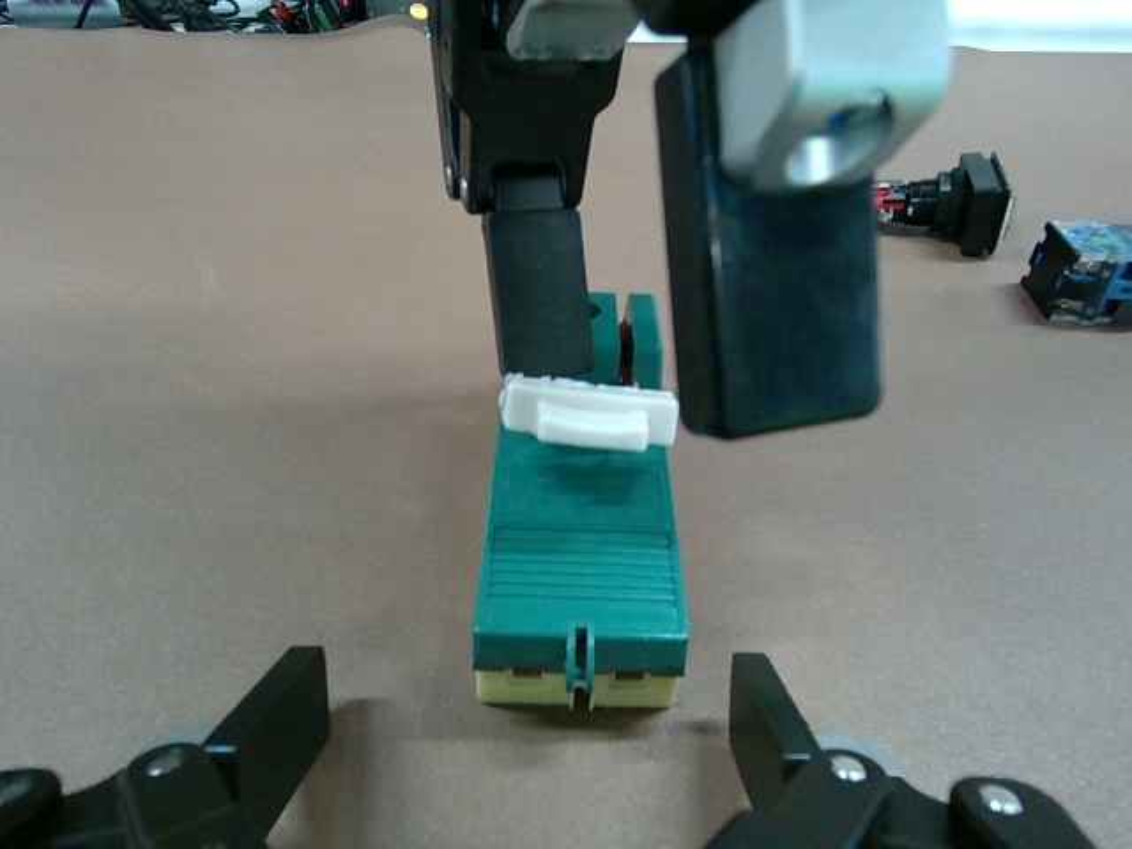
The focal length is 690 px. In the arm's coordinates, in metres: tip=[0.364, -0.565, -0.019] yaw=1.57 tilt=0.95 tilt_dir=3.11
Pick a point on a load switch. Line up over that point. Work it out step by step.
Load switch: pixel (582, 566)
Going straight down, the gripper lands at: (528, 691)
Error right in the picture: about 0.012 m
Error up in the picture: about 0.009 m
Picture right, in the arm's axes = (cos(yaw), sin(yaw)) = (cos(1.57), sin(1.57)) = (0.001, 1.000)
Picture up, in the arm's axes = (-sin(yaw), cos(yaw)) = (-1.000, 0.001)
Move = error right * picture right + error up * picture up = 0.012 * (0.001, 1.000) + 0.009 * (-1.000, 0.001) = (-0.009, 0.012) m
Goal = tip + move = (0.364, -0.565) + (-0.009, 0.012) = (0.355, -0.553) m
Distance to move = sqrt((-0.009)^2 + 0.012^2) = 0.015 m
Lined up already (within 0.02 m)? 0.015 < 0.02, so yes
